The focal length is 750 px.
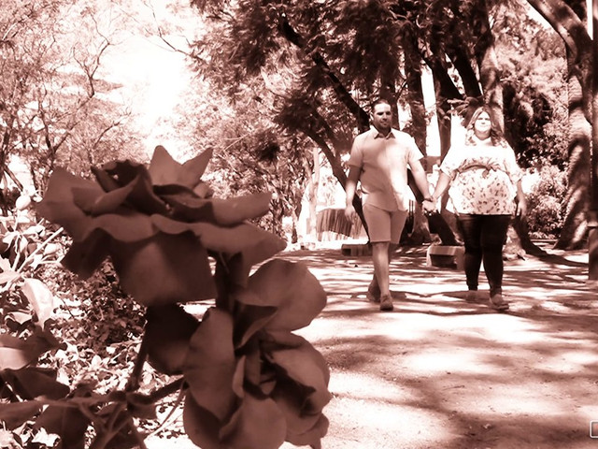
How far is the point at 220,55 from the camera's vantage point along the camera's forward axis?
713 inches

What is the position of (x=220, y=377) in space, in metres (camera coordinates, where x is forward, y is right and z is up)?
(0.42, -0.04, -0.08)

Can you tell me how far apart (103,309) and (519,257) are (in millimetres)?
11626

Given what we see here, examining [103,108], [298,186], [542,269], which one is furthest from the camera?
[298,186]

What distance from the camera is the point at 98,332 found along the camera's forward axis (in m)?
4.69

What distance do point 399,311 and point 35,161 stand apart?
80.4 ft

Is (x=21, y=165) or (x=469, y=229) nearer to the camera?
(x=469, y=229)

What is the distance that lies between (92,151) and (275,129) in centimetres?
1541

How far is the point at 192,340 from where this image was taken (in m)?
0.41

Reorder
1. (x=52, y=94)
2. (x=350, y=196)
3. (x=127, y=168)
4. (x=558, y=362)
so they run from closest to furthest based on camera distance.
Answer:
(x=127, y=168) < (x=558, y=362) < (x=350, y=196) < (x=52, y=94)

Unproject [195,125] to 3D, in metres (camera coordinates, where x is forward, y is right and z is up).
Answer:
(37.72, -5.18, 4.94)

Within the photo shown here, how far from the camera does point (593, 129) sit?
388 inches

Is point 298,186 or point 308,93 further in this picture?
point 298,186

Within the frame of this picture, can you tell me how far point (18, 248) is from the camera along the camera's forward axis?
1.52 meters

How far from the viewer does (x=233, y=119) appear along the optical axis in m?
35.5

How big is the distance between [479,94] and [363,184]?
9903mm

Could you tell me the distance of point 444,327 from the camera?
626cm

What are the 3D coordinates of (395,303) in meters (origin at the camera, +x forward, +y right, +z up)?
(7.88, 1.01, -0.83)

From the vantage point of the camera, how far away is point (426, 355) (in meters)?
5.18

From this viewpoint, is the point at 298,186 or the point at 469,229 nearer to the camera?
the point at 469,229

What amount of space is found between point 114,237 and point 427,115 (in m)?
16.8

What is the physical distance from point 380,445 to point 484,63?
1321 centimetres

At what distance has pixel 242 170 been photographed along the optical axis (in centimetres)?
3859
